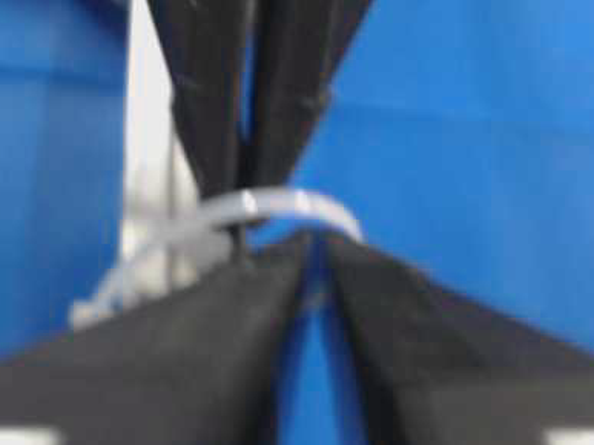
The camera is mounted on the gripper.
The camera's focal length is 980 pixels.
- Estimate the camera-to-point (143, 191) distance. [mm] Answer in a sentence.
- In camera coordinates, point (143, 191) has a depth of 245 millimetres.
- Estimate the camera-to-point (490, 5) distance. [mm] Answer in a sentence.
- In camera coordinates, point (490, 5) has a depth of 350 millimetres.
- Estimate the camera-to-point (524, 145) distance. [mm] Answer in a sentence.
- In camera coordinates, point (524, 145) has a depth of 313 millimetres.
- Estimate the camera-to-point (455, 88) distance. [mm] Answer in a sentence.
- In camera coordinates, point (455, 88) has a depth of 322 millimetres.
